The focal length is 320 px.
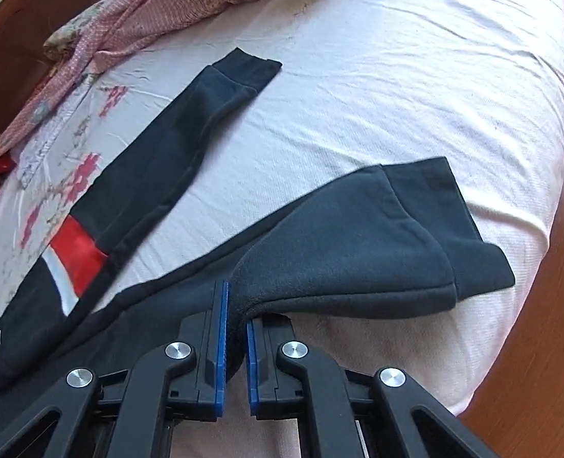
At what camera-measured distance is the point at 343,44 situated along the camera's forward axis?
0.315 m

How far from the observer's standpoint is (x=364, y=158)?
9.84 inches

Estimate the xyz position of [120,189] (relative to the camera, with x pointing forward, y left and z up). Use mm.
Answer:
(377, 210, 51)

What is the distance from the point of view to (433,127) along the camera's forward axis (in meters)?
0.232

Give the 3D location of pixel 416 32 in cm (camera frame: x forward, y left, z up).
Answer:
(27.4, -15.5, 20.6)

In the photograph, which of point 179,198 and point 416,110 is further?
point 179,198

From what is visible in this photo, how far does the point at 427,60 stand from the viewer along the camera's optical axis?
0.844ft

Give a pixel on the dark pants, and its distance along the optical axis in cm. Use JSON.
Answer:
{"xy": [363, 248], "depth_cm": 15.1}

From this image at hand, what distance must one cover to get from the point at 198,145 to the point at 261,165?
0.088m

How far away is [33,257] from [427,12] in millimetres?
757

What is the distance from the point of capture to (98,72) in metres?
0.778

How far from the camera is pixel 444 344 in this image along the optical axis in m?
0.176

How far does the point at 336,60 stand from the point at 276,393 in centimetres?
33.4

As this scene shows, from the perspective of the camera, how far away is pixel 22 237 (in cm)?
56.3

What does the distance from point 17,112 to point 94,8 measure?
2.544ft

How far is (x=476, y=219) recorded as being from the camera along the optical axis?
0.644ft

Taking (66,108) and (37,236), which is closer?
(37,236)

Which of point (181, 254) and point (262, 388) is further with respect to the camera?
point (181, 254)
